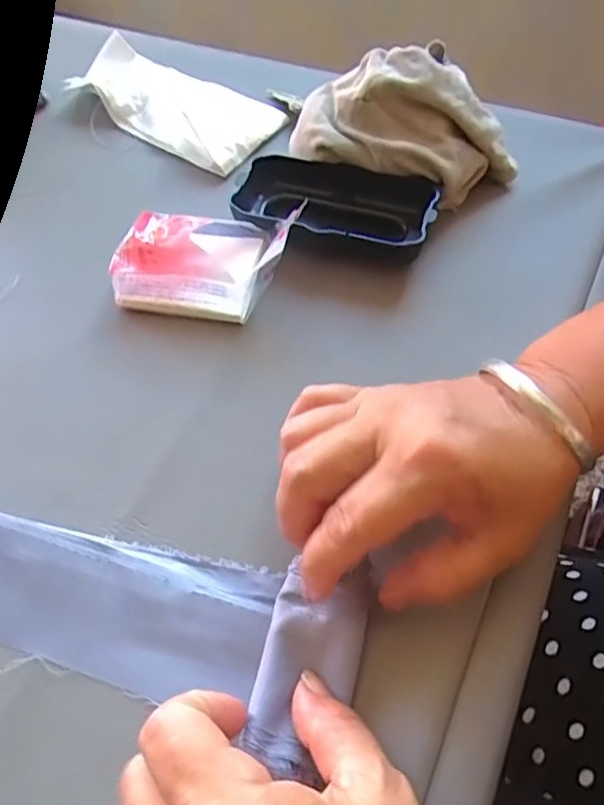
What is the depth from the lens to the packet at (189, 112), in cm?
42.2
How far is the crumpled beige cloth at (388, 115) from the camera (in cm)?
35.3
